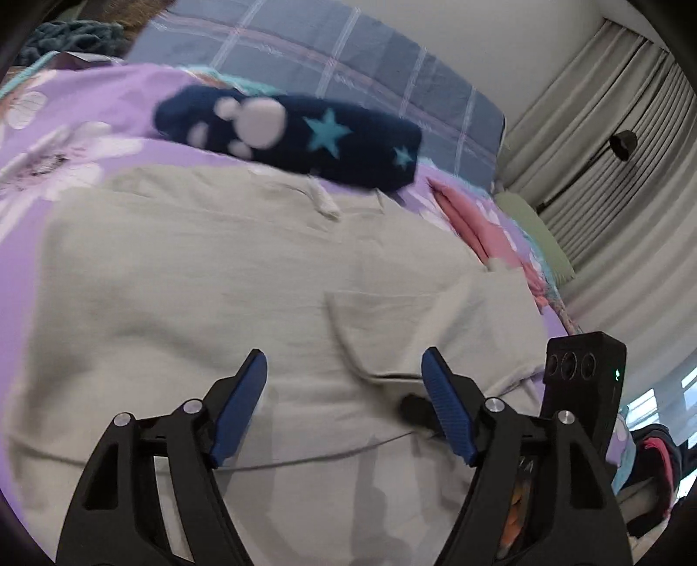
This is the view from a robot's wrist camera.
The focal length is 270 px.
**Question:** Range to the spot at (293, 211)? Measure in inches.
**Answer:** Somewhere near 8.2 in.

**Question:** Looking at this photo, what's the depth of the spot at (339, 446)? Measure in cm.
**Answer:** I'd estimate 12.1 cm.

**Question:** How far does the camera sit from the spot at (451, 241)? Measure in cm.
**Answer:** It's roughly 33.7 cm from the lens.

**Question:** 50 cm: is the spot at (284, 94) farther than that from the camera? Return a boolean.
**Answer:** false

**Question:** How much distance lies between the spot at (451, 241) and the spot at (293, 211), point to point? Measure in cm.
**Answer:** approx 22.4 cm

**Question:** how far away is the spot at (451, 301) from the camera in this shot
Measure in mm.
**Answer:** Looks like 242 mm.

